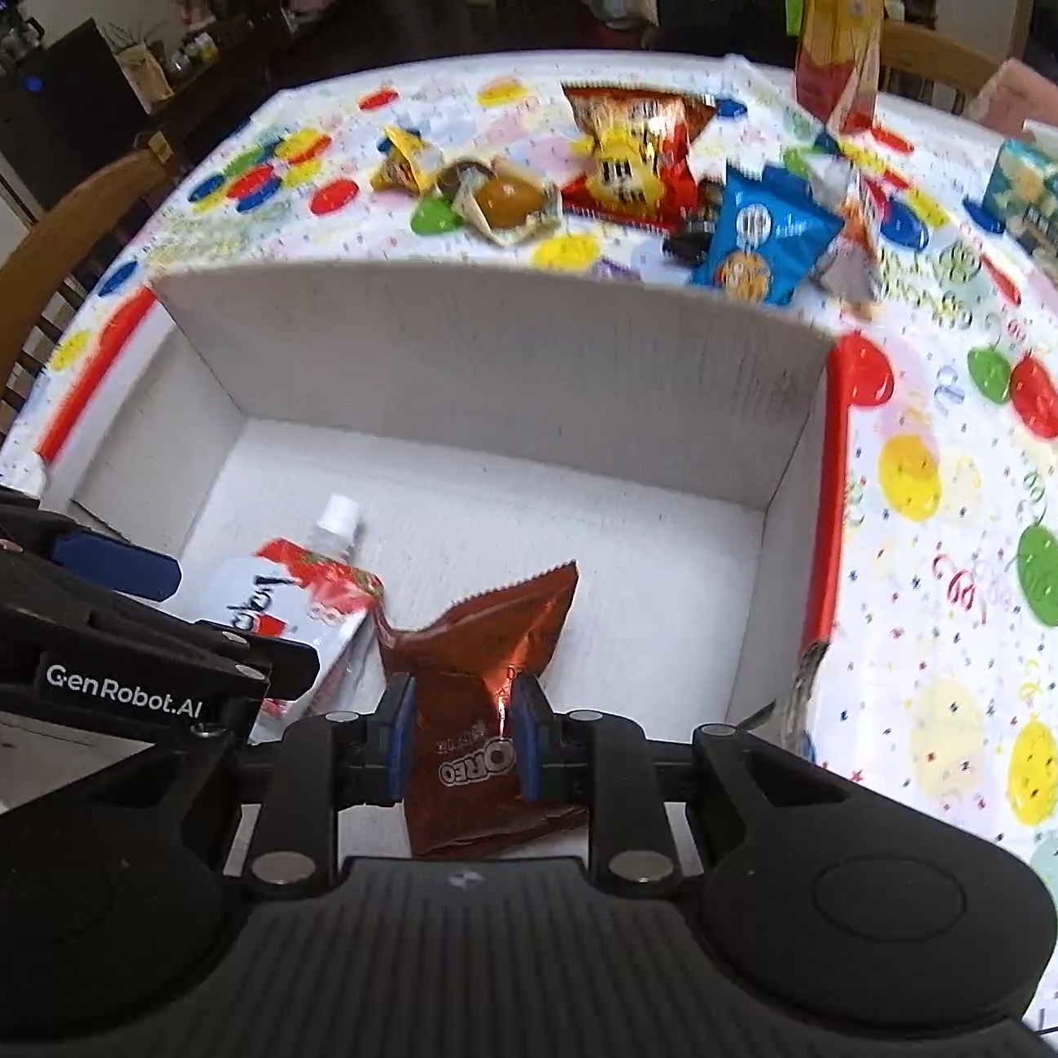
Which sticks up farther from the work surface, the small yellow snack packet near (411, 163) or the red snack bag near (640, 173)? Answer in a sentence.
It's the red snack bag.
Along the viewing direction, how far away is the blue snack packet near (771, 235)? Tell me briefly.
Somewhere near 24.1 cm.
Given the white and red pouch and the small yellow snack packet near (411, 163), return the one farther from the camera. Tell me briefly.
The small yellow snack packet, by depth.
